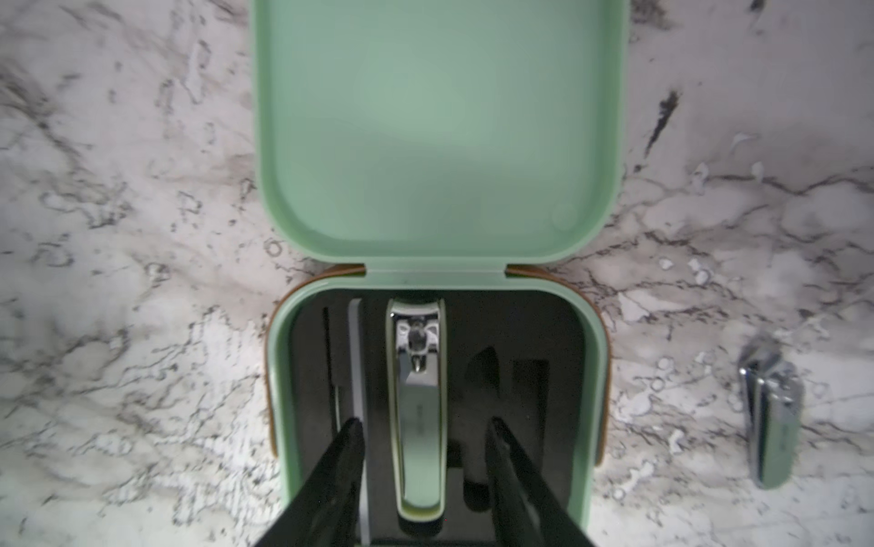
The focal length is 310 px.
### Horizontally speaking, is the small clipper @ (772, 386) right of the tool tip?
Yes.

### find the forward offset of the small clipper @ (772, 386) from the fingertips along the gripper's pointing direction
(Unit: m)
~0.024 meters.

